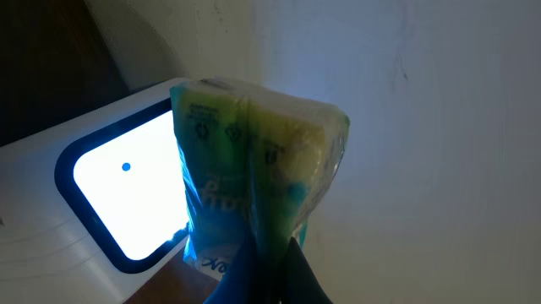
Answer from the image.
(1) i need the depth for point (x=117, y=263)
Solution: around 0.129 metres
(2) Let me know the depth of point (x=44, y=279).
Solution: around 0.113 metres
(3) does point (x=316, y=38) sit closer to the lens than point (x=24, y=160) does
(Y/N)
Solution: N
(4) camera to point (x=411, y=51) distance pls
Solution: around 0.158 metres
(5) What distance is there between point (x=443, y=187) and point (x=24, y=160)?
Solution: around 0.237 metres
